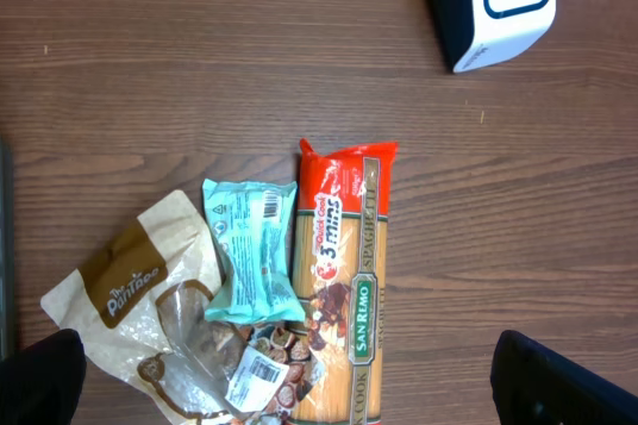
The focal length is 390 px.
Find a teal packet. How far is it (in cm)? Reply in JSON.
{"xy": [248, 207], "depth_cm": 33.7}
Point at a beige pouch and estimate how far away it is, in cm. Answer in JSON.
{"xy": [131, 299], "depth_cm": 30.9}
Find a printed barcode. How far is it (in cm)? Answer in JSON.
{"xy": [263, 370], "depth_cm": 30.9}
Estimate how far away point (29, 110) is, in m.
0.339
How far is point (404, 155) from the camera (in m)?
0.391
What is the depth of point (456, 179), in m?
0.398
